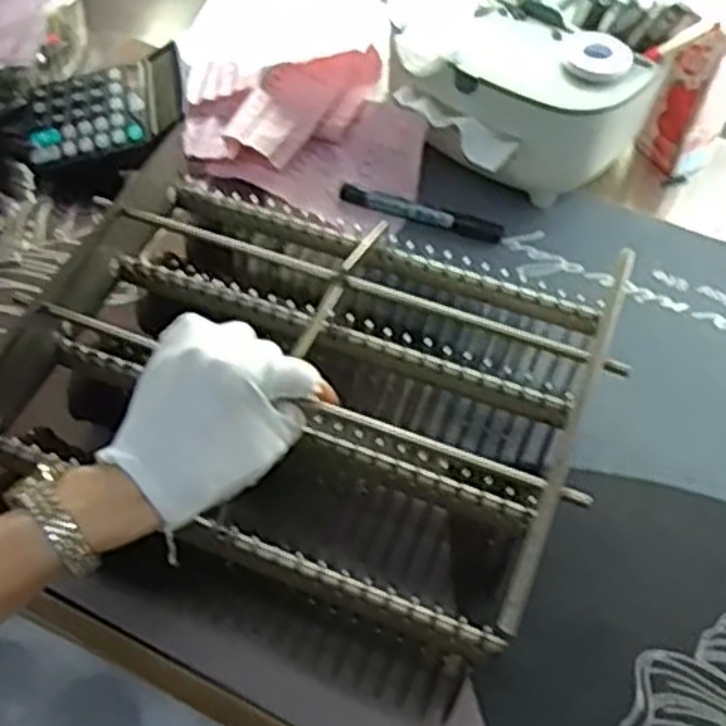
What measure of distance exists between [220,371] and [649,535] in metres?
0.280

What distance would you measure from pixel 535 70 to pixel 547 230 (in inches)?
4.71

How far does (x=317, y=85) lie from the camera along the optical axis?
2.405 feet

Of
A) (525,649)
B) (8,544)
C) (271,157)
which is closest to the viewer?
(8,544)

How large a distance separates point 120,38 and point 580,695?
0.725 meters

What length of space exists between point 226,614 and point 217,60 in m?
0.505

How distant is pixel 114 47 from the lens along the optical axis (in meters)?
0.873

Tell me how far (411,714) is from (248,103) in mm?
489

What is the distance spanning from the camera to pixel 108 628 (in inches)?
20.14

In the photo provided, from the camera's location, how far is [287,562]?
45.2cm

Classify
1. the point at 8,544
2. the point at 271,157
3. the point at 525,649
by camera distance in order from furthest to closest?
the point at 271,157
the point at 525,649
the point at 8,544

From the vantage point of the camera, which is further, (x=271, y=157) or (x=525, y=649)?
(x=271, y=157)

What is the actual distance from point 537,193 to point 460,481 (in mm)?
321

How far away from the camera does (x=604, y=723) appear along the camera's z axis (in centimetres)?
48.0

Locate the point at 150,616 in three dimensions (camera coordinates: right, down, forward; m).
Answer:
(-0.124, 0.147, 0.509)

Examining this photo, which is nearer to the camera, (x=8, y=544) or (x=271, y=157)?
(x=8, y=544)

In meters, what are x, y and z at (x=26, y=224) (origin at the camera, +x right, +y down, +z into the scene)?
(-0.264, -0.108, 0.693)

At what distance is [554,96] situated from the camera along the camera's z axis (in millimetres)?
660

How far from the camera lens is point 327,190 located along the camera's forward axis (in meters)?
0.723

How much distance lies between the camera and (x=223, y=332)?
18.50 inches

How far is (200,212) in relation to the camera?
617mm

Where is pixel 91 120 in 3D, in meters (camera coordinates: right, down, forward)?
(-0.226, -0.201, 0.744)
